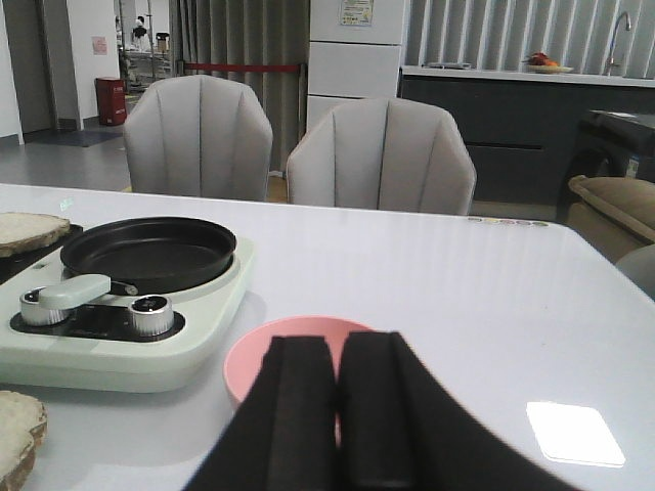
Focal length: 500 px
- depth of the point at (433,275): 65.5 centimetres
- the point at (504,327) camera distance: 53.5 centimetres
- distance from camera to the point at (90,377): 36.6 centimetres
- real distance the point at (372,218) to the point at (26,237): 52.3 centimetres
